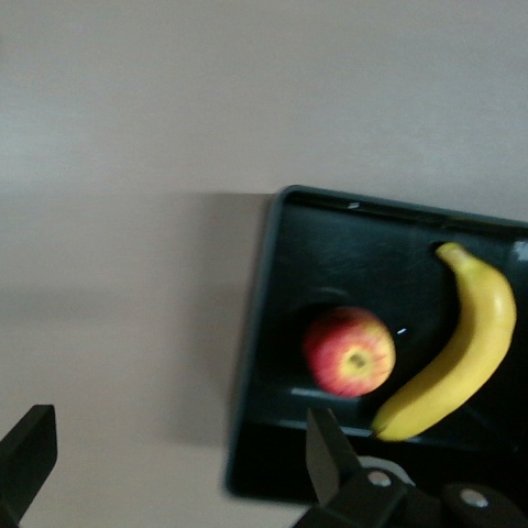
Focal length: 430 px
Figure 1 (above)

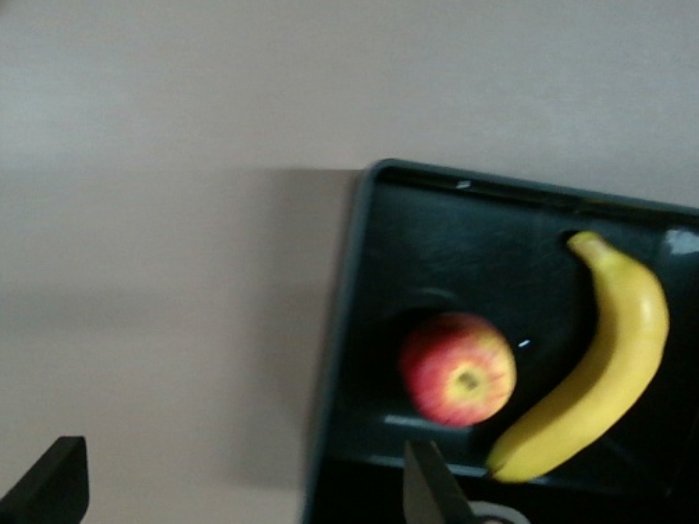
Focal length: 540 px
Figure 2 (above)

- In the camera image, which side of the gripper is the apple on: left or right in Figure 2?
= right
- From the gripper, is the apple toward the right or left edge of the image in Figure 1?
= right
